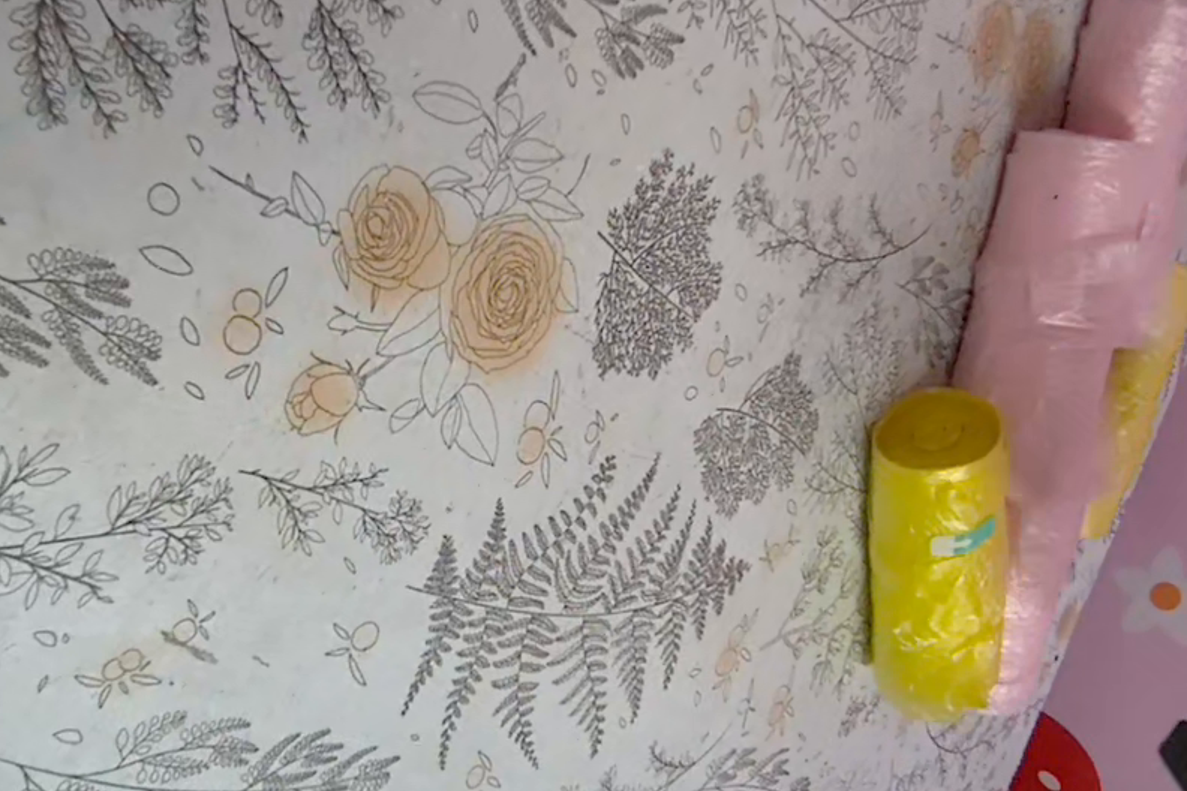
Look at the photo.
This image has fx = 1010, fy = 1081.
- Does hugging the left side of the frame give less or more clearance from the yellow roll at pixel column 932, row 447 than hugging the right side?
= more
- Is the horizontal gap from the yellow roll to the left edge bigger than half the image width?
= yes
